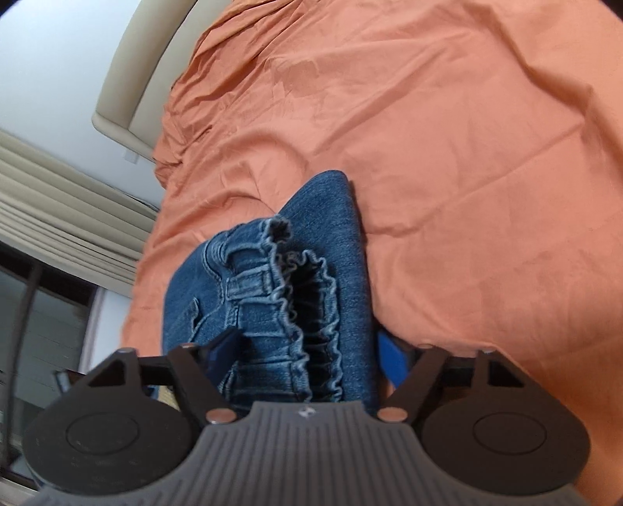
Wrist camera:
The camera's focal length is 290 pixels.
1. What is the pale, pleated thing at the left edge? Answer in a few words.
a window blind or curtain
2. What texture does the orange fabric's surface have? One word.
wrinkled
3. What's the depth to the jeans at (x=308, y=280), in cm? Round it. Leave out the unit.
14
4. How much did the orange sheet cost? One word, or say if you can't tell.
unknown
